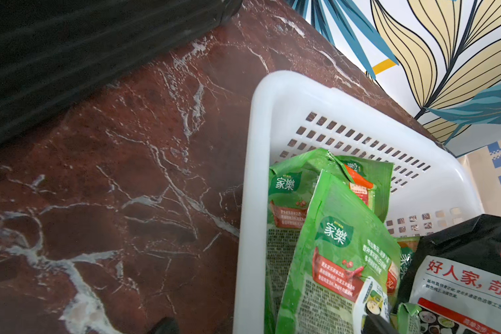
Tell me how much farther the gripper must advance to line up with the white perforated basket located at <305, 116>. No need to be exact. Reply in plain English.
To be level with the white perforated basket located at <305, 116>, the gripper must still advance 5 in.
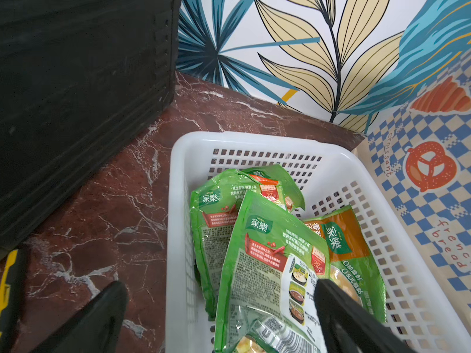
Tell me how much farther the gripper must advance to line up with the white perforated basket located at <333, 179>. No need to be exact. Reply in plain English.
To be level with the white perforated basket located at <333, 179>, the gripper must still advance 8 in.
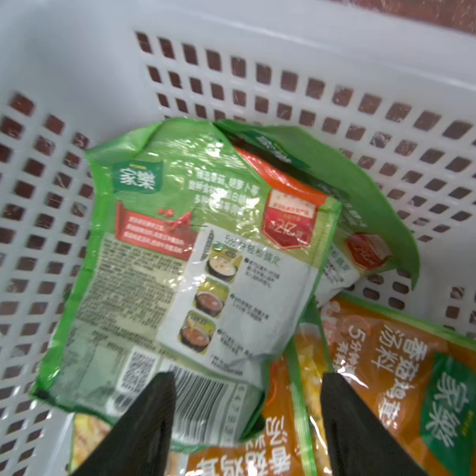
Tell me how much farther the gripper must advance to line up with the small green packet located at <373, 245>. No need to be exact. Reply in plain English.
To be level with the small green packet located at <373, 245>, the gripper must still advance 3 in.
